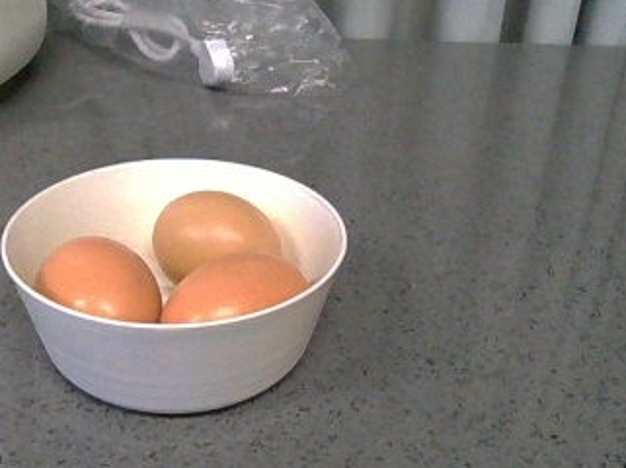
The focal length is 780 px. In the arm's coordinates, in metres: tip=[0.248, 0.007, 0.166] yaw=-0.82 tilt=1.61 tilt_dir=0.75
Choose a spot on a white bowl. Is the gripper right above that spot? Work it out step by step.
White bowl: at (205, 365)
Where the gripper would land: below the picture
Gap right in the picture: about -0.018 m
Gap up in the picture: about 0.114 m
Picture right, in the arm's axes = (cos(yaw), sin(yaw)) = (cos(-0.82), sin(-0.82)) = (0.682, -0.731)
Picture up, in the arm's axes = (-sin(yaw), cos(yaw)) = (0.731, 0.682)
Move = gap right * picture right + gap up * picture up = -0.018 * (0.682, -0.731) + 0.114 * (0.731, 0.682) = (0.071, 0.091) m
New position = tip + move = (0.248, 0.007) + (0.071, 0.091) = (0.319, 0.098) m
Distance to move = sqrt(0.071^2 + 0.091^2) = 0.115 m
Lined up (within 0.02 m)? 0.115 >= 0.02, so no
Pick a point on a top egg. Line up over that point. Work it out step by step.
Top egg: at (209, 225)
Where the gripper would land: below the picture
Gap right in the picture: about -0.018 m
Gap up in the picture: about 0.181 m
Picture right, in the arm's axes = (cos(yaw), sin(yaw)) = (cos(-0.82), sin(-0.82)) = (0.682, -0.731)
Picture up, in the arm's axes = (-sin(yaw), cos(yaw)) = (0.731, 0.682)
Move = gap right * picture right + gap up * picture up = -0.018 * (0.682, -0.731) + 0.181 * (0.731, 0.682) = (0.120, 0.137) m
New position = tip + move = (0.248, 0.007) + (0.120, 0.137) = (0.368, 0.144) m
Distance to move = sqrt(0.120^2 + 0.137^2) = 0.182 m
Lined up before moving (within 0.02 m)? 0.182 >= 0.02, so no
